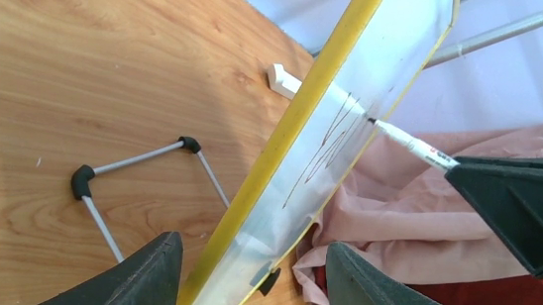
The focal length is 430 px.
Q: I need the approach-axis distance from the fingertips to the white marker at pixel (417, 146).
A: around 11.9 cm
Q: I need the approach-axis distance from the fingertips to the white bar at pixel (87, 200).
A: around 9.4 cm
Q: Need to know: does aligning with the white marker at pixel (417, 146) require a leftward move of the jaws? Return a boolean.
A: false
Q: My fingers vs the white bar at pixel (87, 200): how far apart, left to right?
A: left by 11.1 cm
